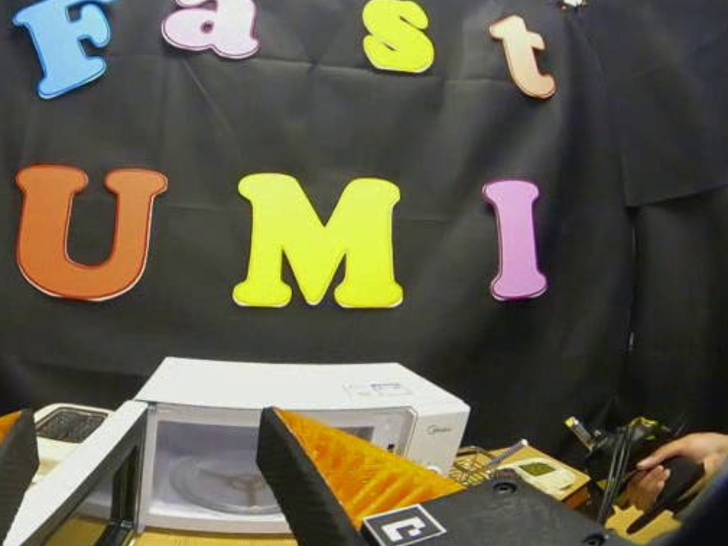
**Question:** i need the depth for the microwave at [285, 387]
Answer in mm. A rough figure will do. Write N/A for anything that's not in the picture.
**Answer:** 617 millimetres

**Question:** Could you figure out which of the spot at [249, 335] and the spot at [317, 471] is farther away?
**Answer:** The spot at [249, 335]

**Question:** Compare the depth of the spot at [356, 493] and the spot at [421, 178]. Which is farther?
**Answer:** The spot at [421, 178]

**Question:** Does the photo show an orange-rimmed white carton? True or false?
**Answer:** False

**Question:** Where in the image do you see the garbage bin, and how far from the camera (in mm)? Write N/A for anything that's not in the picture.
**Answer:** N/A

